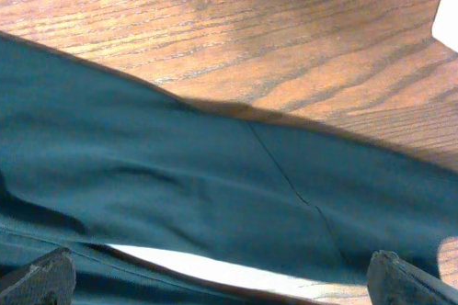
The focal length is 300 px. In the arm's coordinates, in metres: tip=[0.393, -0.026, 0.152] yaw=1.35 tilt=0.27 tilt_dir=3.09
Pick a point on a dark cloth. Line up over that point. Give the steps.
Dark cloth: at (78, 162)
Going straight down, the gripper lands at: (229, 175)
Gap right in the image ≈ -0.131 m
Gap up in the image ≈ 0.009 m
Image right, in the arm's axes = (cos(yaw), sin(yaw)) = (cos(1.35), sin(1.35)) = (0.219, 0.976)
Image up, in the arm's axes = (-sin(yaw), cos(yaw)) = (-0.976, 0.219)
Move = gap right × image right + gap up × image up = -0.131 × (0.219, 0.976) + 0.009 × (-0.976, 0.219) = (-0.037, -0.126) m
Target = tip + move = (0.393, -0.026) + (-0.037, -0.126) = (0.356, -0.152) m
Length of the move = √((-0.037)² + (-0.126)²) = 0.131 m
Lined up to begin with (within 0.02 m)? 0.131 ≥ 0.02, so no
